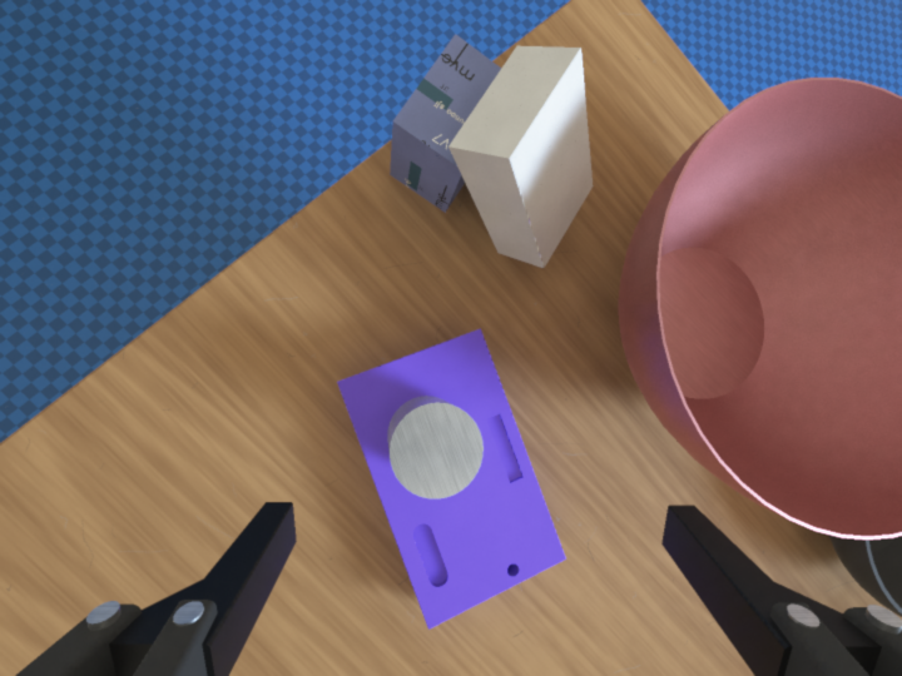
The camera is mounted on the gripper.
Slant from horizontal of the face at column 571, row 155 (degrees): 53
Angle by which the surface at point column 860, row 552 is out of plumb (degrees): 3
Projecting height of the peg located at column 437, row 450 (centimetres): 5
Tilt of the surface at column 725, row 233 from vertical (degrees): 44
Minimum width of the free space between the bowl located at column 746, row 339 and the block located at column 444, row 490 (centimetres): 8
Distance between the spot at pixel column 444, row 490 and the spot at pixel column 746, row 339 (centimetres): 28
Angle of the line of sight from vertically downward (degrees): 11
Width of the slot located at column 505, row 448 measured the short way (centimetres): 1
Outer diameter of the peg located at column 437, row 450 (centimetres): 5
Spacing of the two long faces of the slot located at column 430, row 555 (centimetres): 1
